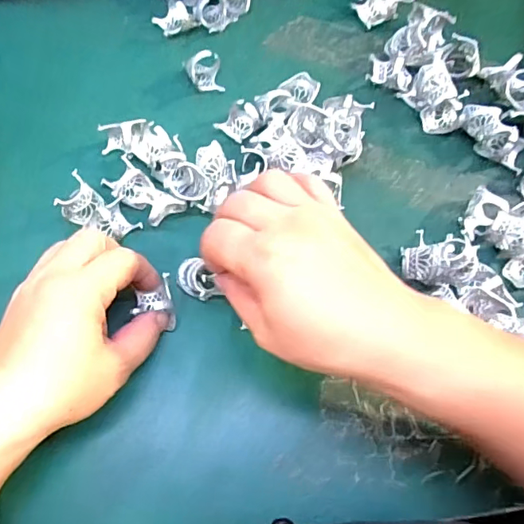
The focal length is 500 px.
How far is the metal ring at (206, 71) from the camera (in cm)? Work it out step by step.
Edges: (204, 49), (204, 92)
Real span ≈ 3.2 cm
Span in the image = 92 − 49 = 43 px
Depth = focal length × real span / span in the image = 500 × 3.2 / 43 = 37.2 cm
